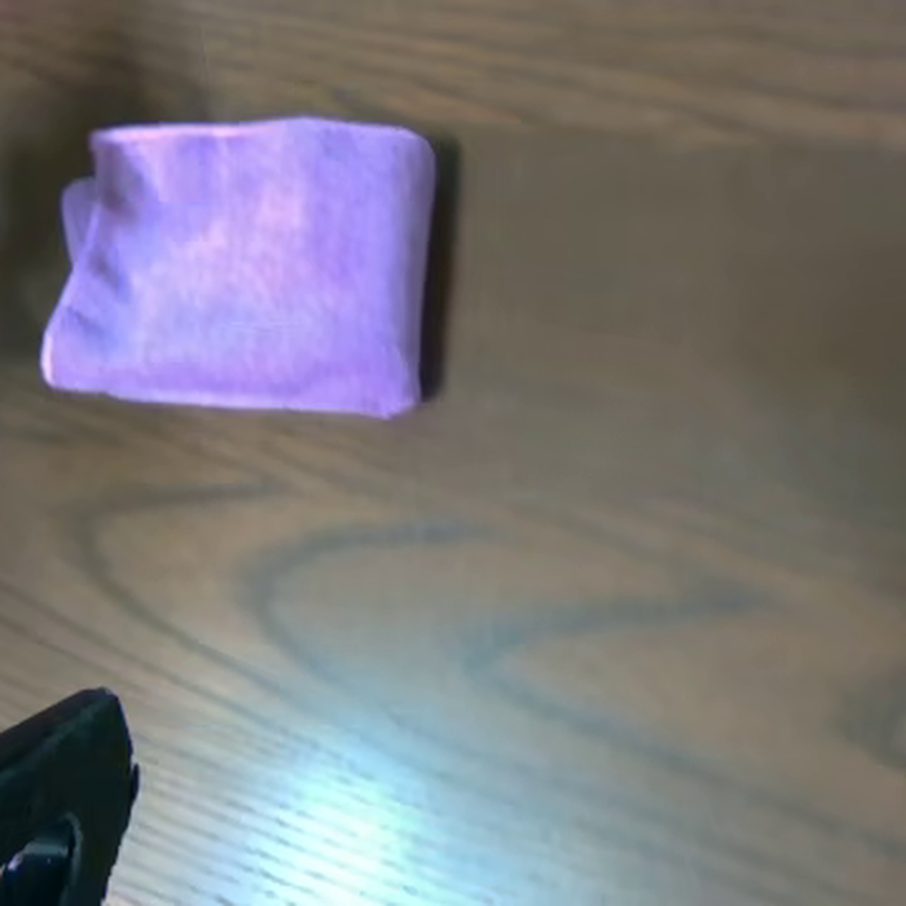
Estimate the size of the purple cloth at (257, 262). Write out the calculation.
Actual size ≈ 15.2 cm
Edges: (70, 249), (424, 274)
Size in the image = √((424 - 70)² + (274 - 249)²) = 355 px
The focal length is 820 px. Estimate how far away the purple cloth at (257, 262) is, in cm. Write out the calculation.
Distance = focal length · actual size / size in the image = 820 · 15.2 / 355 = 35.1 cm
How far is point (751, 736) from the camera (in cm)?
27.5
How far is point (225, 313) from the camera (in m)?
0.323
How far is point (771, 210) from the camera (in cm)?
32.2
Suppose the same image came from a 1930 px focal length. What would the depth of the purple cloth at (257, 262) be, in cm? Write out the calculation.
Distance = focal length · actual size / size in the image = 1930 · 15.2 / 355 = 82.6 cm
